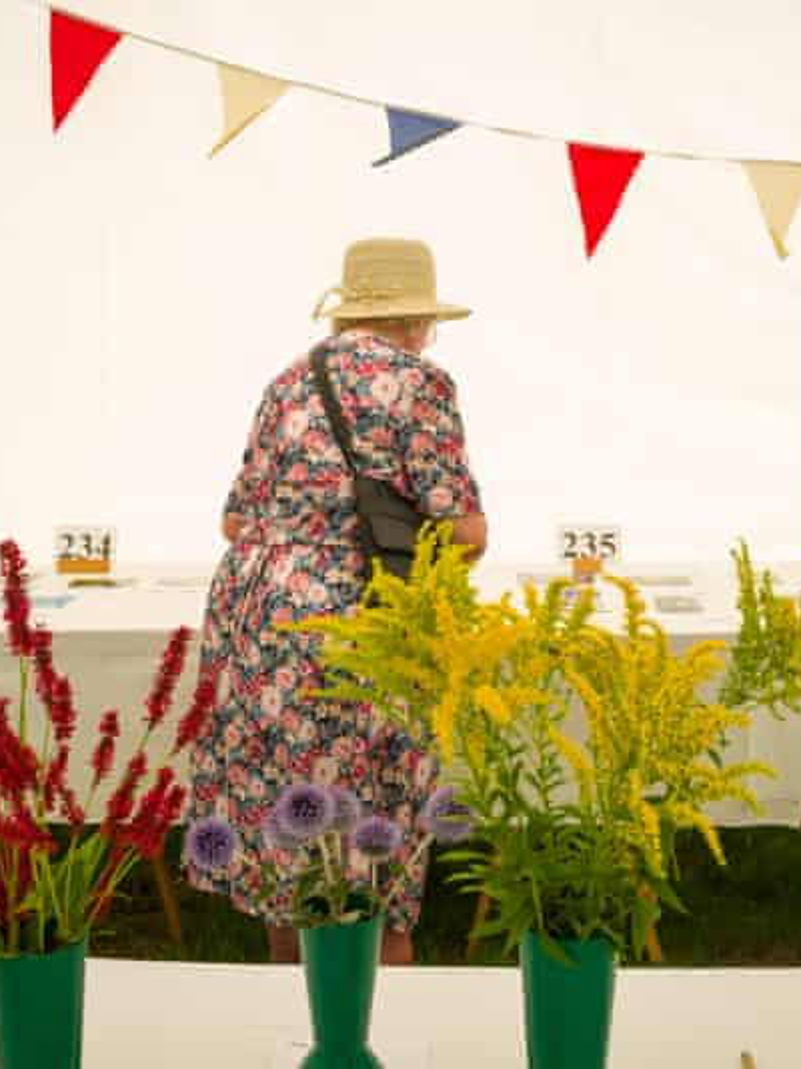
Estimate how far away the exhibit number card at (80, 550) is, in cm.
273.8
